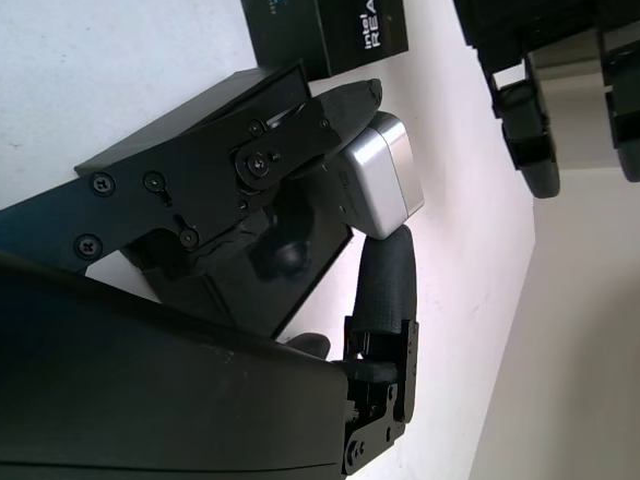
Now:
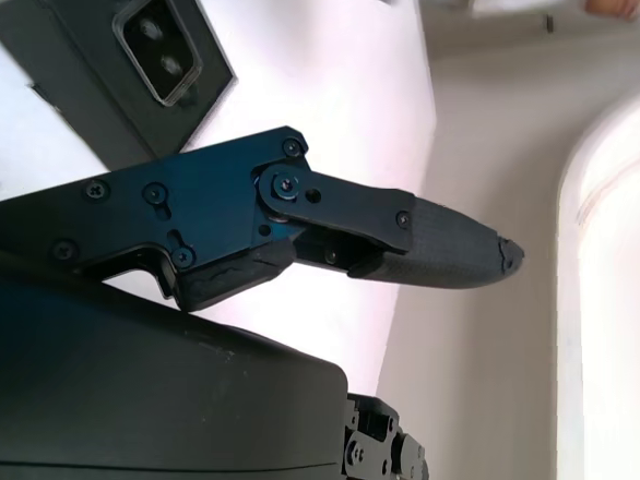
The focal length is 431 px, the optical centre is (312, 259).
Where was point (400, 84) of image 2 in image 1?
[497, 214]
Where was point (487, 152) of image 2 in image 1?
[585, 287]
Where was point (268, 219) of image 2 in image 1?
moved
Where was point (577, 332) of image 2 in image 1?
out of view
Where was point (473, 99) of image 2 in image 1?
[568, 228]
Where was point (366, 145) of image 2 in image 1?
[460, 281]
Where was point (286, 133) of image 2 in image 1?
on the gripper
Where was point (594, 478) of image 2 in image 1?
out of view
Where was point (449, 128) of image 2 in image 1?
[540, 255]
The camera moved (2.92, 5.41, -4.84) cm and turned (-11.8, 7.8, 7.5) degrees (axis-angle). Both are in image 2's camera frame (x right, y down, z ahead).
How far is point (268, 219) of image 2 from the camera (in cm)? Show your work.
In image 1: it moved, so can't triangulate
Estimated depth: about 8.8 cm
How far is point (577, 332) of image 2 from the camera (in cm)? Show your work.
In image 1: out of view, so can't triangulate
Estimated depth: about 63.4 cm
